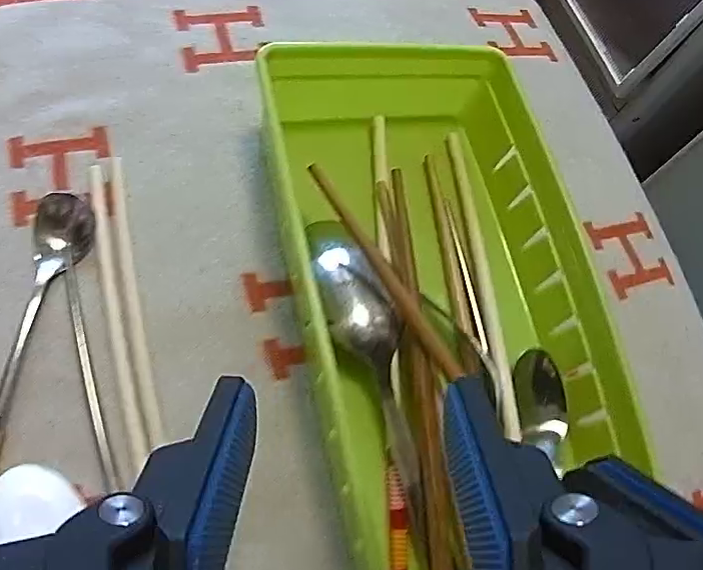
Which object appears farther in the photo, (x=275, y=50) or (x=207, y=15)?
(x=207, y=15)

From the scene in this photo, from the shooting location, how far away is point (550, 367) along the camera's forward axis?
24.6cm

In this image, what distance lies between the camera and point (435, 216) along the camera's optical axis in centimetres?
27.3

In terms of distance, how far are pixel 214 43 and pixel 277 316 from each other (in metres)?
0.141

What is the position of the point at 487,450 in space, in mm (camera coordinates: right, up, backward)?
(22, -27, -96)

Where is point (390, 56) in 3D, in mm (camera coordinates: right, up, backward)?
(17, 97, -251)

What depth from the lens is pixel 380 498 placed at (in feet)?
0.729

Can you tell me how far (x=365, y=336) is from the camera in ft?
0.749

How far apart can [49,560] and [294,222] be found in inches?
5.87

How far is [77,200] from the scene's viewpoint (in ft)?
0.729

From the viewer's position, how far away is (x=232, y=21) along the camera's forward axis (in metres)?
0.287

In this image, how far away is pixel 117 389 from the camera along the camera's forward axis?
0.213 m

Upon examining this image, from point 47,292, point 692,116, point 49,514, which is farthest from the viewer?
point 692,116

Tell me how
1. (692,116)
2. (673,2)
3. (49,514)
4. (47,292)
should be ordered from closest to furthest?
(49,514) → (47,292) → (673,2) → (692,116)

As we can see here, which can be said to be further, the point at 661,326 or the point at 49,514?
the point at 661,326

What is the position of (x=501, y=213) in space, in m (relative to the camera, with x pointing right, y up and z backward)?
(0.069, 0.033, -0.278)

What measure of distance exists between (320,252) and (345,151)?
0.188ft

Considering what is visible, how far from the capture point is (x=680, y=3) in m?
0.572

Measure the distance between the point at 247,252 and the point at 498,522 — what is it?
182 millimetres

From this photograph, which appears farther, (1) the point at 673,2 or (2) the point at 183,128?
(1) the point at 673,2

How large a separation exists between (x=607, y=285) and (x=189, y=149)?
0.208m

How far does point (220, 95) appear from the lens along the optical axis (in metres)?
0.270

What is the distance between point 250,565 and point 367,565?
1.86 inches
